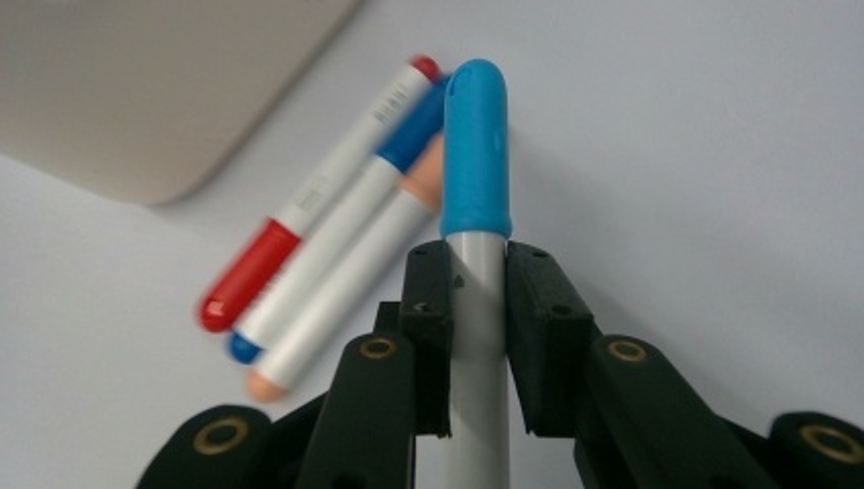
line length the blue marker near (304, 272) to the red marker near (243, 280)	2.3 cm
